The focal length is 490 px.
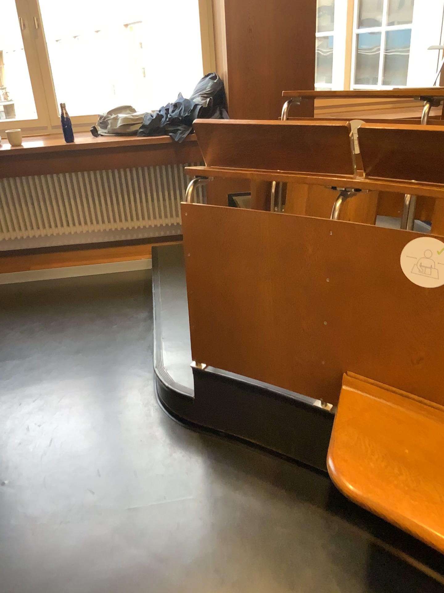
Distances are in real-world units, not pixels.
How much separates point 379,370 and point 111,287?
2.42 m

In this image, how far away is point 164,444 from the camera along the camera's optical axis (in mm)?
2055

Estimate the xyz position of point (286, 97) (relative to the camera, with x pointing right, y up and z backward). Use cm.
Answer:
(45, 133, -339)

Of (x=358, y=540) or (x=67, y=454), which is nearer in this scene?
(x=358, y=540)

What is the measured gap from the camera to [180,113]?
3.48 metres

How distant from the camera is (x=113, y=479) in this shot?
6.22 ft

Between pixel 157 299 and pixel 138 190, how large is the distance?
132cm

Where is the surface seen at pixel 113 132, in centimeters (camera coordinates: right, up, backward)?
(-80, 117, -366)

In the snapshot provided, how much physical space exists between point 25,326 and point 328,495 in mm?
2140

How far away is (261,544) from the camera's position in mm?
1610

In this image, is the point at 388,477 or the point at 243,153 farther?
the point at 243,153

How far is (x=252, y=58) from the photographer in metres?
3.27

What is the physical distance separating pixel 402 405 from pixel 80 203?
309 cm

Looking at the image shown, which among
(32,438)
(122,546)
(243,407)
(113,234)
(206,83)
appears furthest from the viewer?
(113,234)

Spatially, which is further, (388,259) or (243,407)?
(243,407)

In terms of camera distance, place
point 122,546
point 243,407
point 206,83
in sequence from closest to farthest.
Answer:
point 122,546 < point 243,407 < point 206,83

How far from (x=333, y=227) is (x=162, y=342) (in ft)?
4.24

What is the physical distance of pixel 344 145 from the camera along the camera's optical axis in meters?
1.44

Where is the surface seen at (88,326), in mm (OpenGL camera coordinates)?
(-817, -224, -3018)

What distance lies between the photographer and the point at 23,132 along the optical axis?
3.76 meters

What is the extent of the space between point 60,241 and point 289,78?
2.13 meters

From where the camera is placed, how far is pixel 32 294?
3502mm

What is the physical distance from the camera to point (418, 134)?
50.7 inches
